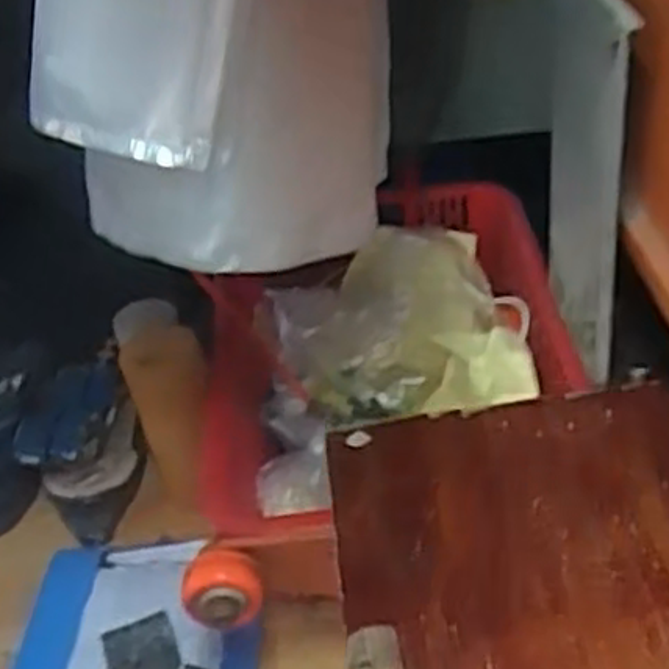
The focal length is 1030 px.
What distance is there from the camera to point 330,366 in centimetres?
109.4

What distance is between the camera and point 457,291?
113.9 cm

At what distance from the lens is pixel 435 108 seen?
1.43 metres

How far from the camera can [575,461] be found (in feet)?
2.61

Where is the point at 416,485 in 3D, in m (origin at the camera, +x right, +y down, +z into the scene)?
(0.062, 0.113, 0.785)

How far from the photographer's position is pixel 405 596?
70.1cm

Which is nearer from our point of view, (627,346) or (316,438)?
(627,346)

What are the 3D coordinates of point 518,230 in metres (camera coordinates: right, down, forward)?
(0.211, -0.120, 1.185)

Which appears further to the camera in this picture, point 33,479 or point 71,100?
point 33,479

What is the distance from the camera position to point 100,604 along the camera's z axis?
95.5 cm

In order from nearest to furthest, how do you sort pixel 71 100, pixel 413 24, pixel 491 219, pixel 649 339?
pixel 71 100
pixel 649 339
pixel 491 219
pixel 413 24

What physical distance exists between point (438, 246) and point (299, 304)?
0.18m

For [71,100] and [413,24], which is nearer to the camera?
[71,100]

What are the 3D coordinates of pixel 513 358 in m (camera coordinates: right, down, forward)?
(0.174, 0.023, 1.006)

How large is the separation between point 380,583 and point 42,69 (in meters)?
0.40

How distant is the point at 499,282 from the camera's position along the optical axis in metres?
1.21

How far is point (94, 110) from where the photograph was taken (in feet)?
1.92

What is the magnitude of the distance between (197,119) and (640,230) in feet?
1.16

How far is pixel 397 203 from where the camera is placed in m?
1.18

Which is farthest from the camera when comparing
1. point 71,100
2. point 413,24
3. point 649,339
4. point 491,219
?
point 413,24

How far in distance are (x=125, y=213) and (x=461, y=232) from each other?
1.996 ft

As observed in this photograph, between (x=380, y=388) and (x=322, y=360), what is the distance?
0.07 meters

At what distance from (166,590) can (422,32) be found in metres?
0.77
